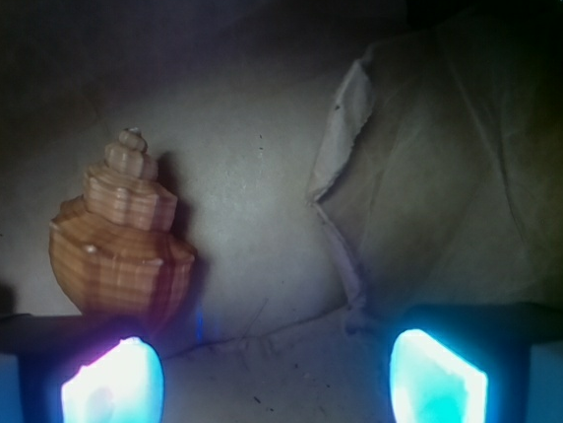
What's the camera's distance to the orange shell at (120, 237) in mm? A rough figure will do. 68mm, roughly.
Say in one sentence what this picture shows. A ridged orange-brown spiral shell lies on a pale, creased surface in dim light, with two brightly glowing gripper fingertips at the bottom of the view.
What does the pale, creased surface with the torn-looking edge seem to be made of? It seems to be made of paper or a similar thin sheet material.
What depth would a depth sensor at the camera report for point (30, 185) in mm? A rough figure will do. Its depth is about 85mm.
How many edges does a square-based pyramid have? Eight edges
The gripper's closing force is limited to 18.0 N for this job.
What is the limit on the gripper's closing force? 18.0 N
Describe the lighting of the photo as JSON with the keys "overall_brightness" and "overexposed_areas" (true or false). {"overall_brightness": "dim", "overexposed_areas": true}
